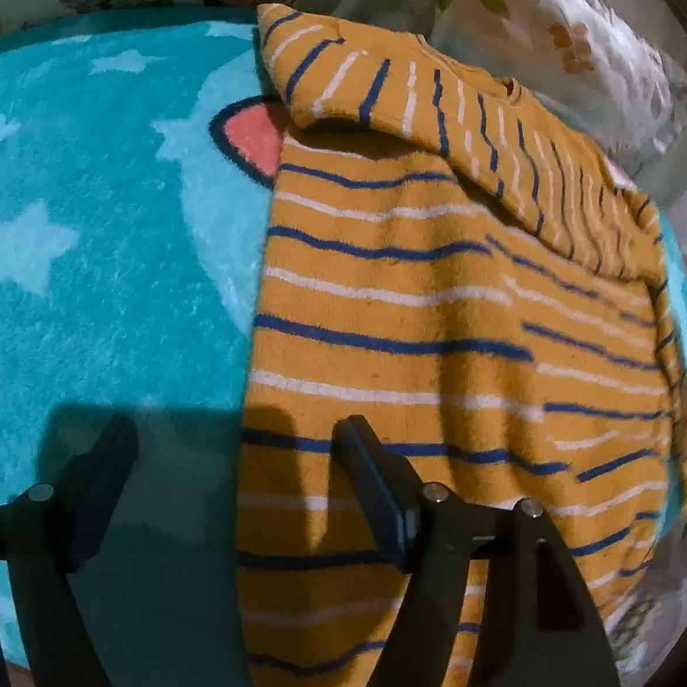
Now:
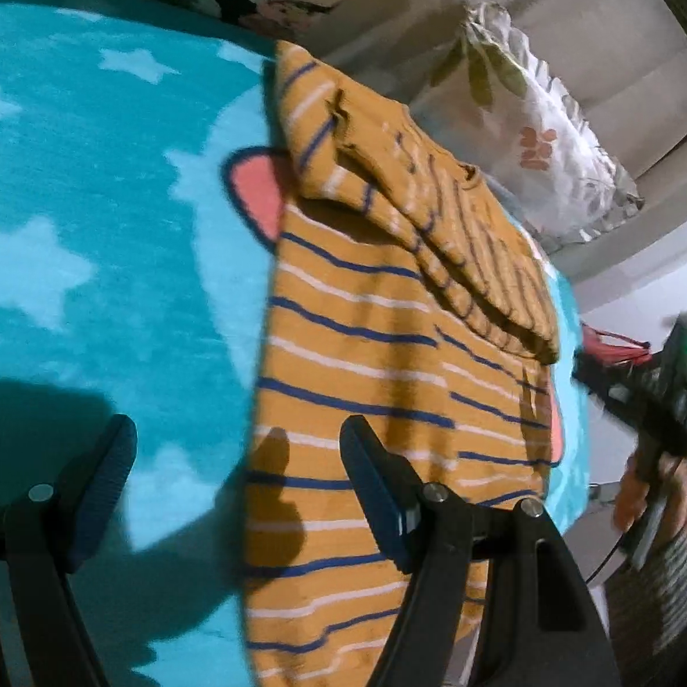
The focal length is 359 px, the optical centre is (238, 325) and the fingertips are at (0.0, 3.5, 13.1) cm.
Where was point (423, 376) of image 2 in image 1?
[475, 292]
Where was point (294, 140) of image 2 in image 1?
[277, 76]
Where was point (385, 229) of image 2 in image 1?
[397, 134]
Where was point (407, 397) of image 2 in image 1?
[458, 323]
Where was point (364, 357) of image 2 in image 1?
[396, 282]
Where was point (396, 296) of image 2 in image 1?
[428, 203]
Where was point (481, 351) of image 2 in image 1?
[568, 276]
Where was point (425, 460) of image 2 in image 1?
[493, 408]
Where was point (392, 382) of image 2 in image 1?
[438, 308]
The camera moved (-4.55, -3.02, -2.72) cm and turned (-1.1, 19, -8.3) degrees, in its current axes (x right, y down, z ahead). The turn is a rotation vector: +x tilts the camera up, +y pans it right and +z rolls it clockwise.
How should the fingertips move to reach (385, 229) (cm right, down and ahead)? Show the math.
Same point in image 1: (397, 134)
Lens distortion: too large to triangulate
Depth by eye ≈ 18.8 cm
Right of the camera ≈ 8.4 cm
Down from the camera ≈ -5.5 cm
From the fingertips = (right, down, depth) − fingertips = (8.4, -5.5, 18.8) − (0.0, 3.5, 13.1) = (8.4, -9.0, 5.7) cm
Between the fingers? no
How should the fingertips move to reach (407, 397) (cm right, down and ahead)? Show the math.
Same point in image 1: (458, 323)
Lens distortion: large, but it has little effect on this depth
With the camera's turn undone = (458, 323) rotated by (1.1, -19, 8.3) degrees = (317, 337)
Parallax in x = 317 − 407 = -90 px
Pixels from centre = 317 − 238 = 79 px
Depth = (focal length × move right − pixels from centre × move ahead) ÷ parallax = (359 × (-4.55) − 79 × (-2.72)) ÷ (-90) = (-1633.45 − (-214.88)) ÷ (-90) = -1418.57 ÷ (-90) = 15.8 cm
Right of the camera ≈ 8.2 cm
Down from the camera ≈ 3.5 cm
From the fingertips = (right, down, depth) − fingertips = (8.2, 3.5, 15.8) − (0.0, 3.5, 13.1) = (8.2, 0.0, 2.7) cm
Between the fingers? no
